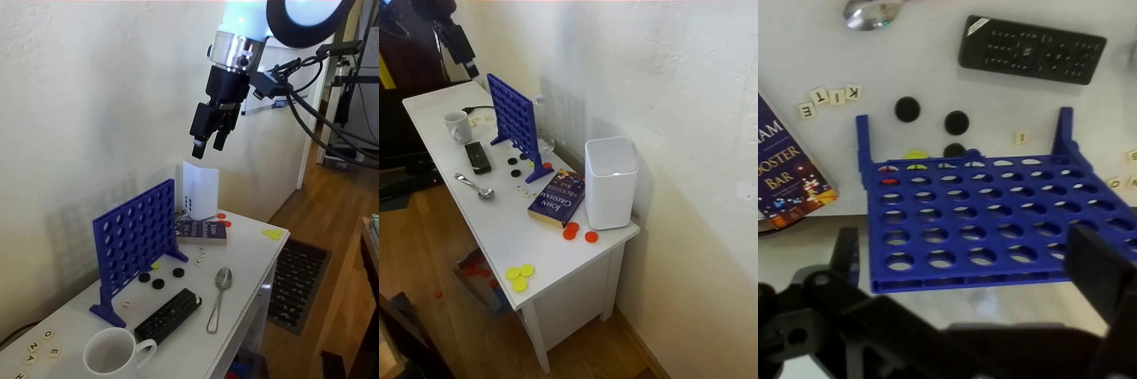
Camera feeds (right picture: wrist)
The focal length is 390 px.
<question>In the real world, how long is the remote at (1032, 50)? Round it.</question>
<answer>Around 16 cm, longest side.</answer>
